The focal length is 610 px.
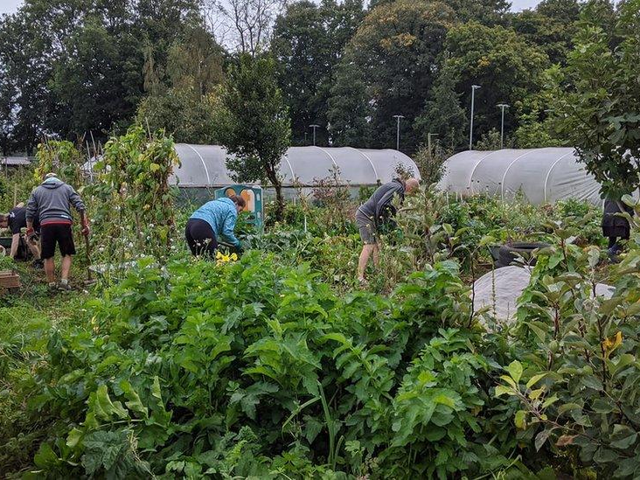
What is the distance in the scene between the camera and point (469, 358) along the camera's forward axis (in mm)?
2430

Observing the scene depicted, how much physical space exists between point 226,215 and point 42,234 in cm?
238

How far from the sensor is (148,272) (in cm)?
313

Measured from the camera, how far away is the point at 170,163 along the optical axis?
22.1 feet

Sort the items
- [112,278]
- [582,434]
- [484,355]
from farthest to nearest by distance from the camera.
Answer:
1. [112,278]
2. [484,355]
3. [582,434]

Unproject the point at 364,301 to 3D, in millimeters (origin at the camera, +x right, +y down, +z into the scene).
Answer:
(208, 290, 2907)

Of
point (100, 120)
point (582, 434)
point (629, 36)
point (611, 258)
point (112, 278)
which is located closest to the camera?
point (582, 434)

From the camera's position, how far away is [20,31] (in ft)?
146

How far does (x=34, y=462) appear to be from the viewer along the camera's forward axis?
2.68 m

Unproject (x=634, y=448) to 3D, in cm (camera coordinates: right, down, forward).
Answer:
(109, 72, 218)

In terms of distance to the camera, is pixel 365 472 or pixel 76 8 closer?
pixel 365 472

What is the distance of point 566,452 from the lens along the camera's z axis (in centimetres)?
256

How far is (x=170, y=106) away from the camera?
24.2 m

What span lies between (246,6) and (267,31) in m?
1.95

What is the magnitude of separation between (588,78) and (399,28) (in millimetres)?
38937

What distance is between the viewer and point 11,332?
4750 millimetres

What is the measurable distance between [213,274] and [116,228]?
4.25m

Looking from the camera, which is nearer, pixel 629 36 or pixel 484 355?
pixel 484 355

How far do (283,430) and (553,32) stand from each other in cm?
4360

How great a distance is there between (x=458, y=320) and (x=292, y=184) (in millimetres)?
13607

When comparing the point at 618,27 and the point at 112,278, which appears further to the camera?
the point at 112,278

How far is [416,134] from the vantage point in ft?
131

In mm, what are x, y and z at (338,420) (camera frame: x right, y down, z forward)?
(78, 767, 2590)
